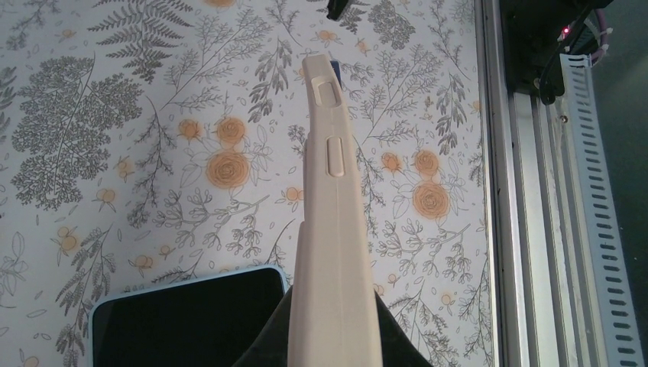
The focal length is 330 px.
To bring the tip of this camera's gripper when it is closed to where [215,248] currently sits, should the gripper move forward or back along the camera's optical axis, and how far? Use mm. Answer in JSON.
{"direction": "forward", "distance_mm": 195}

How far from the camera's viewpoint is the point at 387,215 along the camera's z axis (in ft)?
1.063

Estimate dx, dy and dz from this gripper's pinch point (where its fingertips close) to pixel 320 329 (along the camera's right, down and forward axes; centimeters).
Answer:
(-0.3, -1.0, -4.0)

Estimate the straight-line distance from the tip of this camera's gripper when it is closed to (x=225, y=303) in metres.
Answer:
0.201

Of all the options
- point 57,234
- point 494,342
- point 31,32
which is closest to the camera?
point 57,234

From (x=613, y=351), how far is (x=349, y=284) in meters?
0.395

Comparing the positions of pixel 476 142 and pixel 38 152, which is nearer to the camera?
pixel 38 152

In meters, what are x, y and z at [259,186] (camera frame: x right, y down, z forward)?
(-0.062, 0.003, 0.313)

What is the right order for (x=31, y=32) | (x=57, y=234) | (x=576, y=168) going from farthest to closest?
(x=576, y=168)
(x=31, y=32)
(x=57, y=234)

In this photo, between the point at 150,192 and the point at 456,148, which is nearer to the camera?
the point at 150,192

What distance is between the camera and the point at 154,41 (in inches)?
13.51

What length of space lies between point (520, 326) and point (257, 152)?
0.983 feet

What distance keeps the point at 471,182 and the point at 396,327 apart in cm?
32.0

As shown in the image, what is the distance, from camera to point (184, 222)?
29.2 cm

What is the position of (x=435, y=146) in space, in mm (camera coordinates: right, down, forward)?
(119, -39, 357)

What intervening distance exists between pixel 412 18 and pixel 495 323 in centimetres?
35.4

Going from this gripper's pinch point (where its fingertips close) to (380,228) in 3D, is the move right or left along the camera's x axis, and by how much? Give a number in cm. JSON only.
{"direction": "right", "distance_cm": 5.1}

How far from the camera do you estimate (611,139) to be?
393mm

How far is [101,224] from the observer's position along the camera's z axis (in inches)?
11.06

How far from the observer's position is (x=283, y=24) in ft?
1.231

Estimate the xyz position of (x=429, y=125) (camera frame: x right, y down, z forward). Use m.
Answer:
(0.115, -0.064, 0.365)

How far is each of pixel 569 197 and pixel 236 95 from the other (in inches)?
14.72

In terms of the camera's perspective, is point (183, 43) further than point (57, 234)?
Yes

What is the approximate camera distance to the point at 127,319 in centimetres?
25.2

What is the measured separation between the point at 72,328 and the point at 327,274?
0.292 m

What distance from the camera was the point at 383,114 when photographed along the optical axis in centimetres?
35.9

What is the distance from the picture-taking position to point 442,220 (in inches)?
13.05
